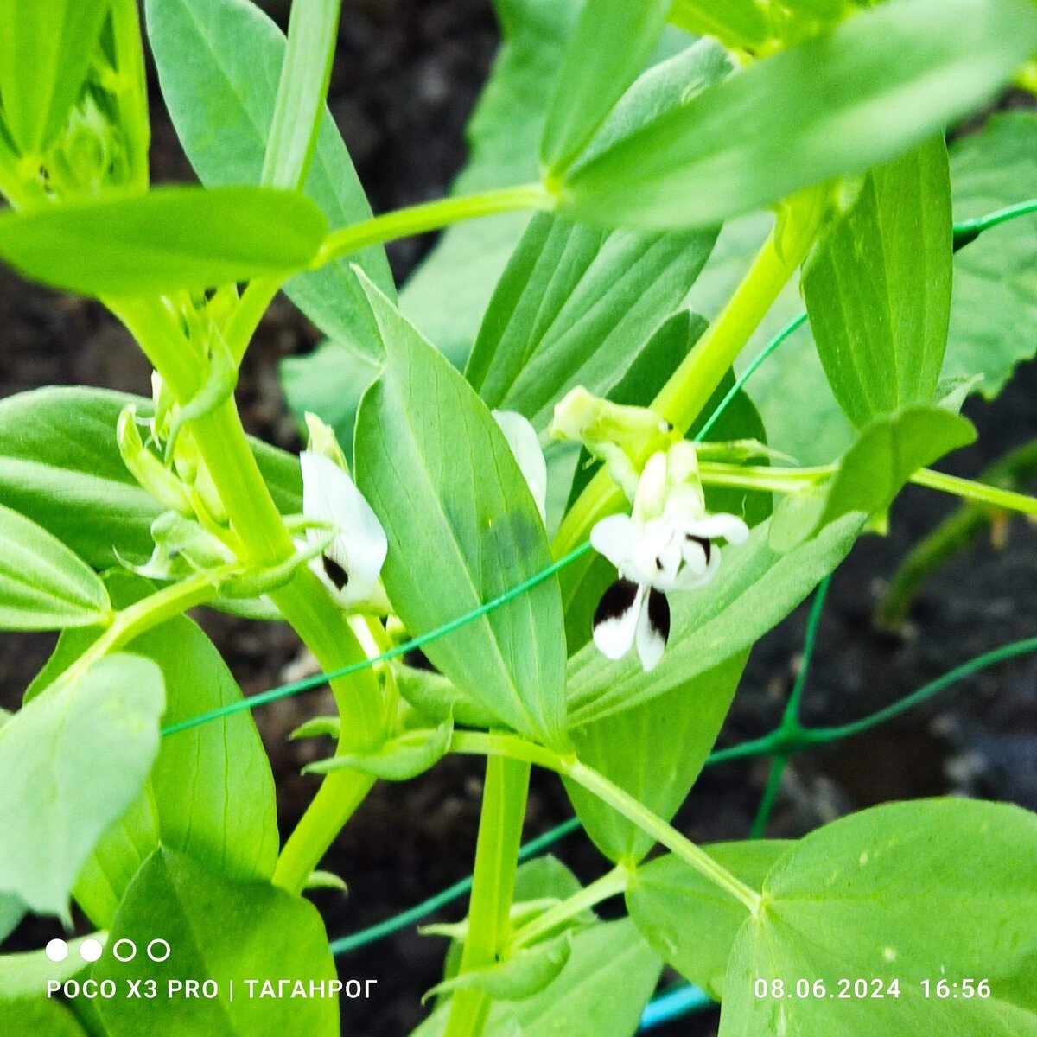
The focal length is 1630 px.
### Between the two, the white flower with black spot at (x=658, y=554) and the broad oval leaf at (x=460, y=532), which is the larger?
my pick is the broad oval leaf

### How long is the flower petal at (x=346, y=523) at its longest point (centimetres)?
close to 2.4cm

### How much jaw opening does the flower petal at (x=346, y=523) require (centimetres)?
Somewhere near 1.1cm.

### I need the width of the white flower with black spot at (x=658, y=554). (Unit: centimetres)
Maybe 1.9cm.

